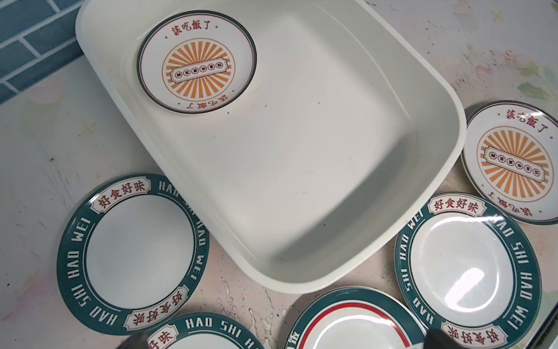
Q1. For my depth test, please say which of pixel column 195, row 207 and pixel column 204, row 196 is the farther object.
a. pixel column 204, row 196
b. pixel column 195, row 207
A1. a. pixel column 204, row 196

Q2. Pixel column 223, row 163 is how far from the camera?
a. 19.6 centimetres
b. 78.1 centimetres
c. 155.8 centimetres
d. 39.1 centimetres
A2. d. 39.1 centimetres

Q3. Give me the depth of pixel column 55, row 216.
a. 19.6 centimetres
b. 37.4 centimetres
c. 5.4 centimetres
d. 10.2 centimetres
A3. b. 37.4 centimetres

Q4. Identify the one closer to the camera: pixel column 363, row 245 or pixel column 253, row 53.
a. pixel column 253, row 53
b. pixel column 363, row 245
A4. b. pixel column 363, row 245

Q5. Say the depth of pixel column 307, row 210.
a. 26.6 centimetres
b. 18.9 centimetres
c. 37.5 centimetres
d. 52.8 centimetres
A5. c. 37.5 centimetres

